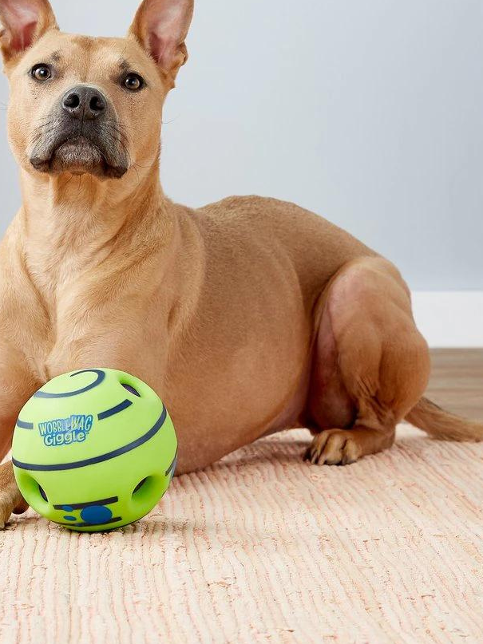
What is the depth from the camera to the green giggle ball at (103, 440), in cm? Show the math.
Edge pixels: (9, 453), (176, 452)
True size parallel to the image plane ≈ 23.8 cm
Size in pixels = √((176 - 9)² + (453 - 452)²) = 167 px
Focal length ≈ 1160 px
Depth = focal length · true size / size in pixels = 1160 · 23.8 / 167 = 165.3 cm
